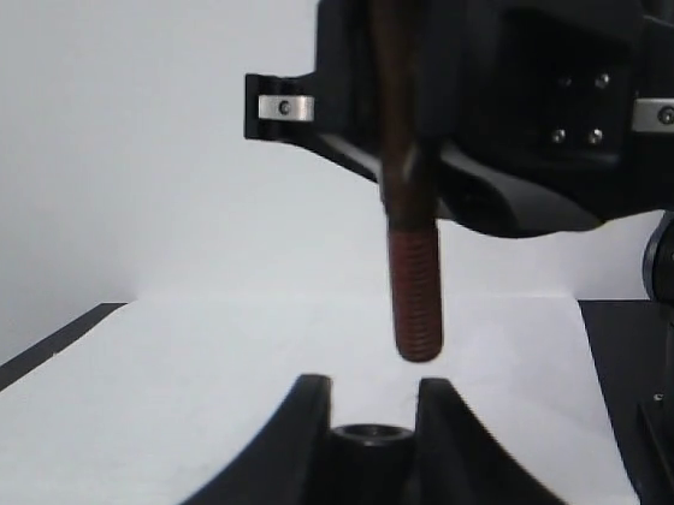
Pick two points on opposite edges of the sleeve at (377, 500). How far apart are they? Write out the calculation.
Actual span ≈ 1.6 cm
Endpoints: (326, 499), (415, 501)
Span in the image = √((415 − 326)² + (501 − 499)²) = 89 px
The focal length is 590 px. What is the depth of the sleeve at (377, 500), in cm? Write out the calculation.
Distance from the camera = focal length × actual span ÷ span in the image = 590 × 1.6 ÷ 89 = 10.6 cm
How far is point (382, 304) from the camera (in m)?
0.731
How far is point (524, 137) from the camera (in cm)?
11.9
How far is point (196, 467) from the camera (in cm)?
46.3
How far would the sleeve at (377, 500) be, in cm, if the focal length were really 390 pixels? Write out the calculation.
Distance from the camera = focal length × actual span ÷ span in the image = 390 × 1.6 ÷ 89 = 7.0 cm
